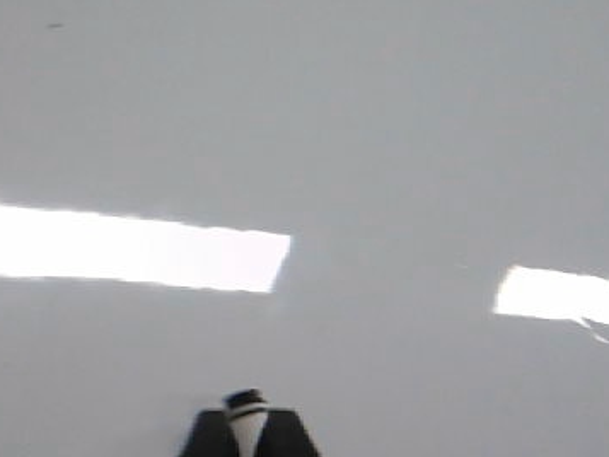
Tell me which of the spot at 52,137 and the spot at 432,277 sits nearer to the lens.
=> spot at 52,137
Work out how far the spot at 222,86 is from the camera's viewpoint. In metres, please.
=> 0.399
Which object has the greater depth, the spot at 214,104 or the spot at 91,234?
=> spot at 214,104
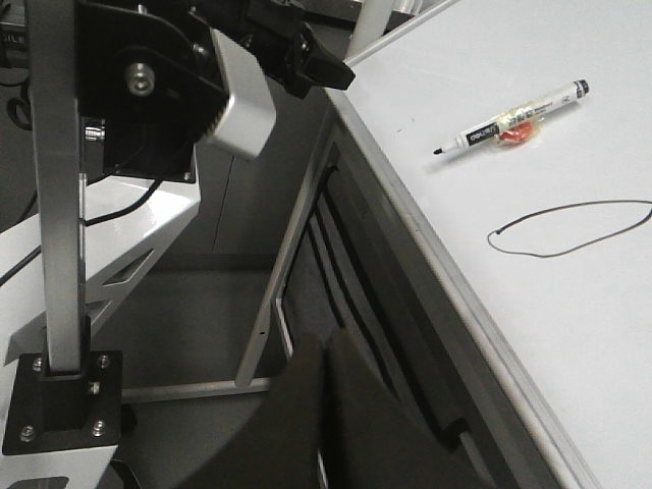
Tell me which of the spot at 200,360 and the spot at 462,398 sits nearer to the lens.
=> spot at 462,398
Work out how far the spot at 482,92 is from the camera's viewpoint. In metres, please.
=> 0.514
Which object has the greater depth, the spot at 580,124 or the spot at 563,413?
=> spot at 580,124
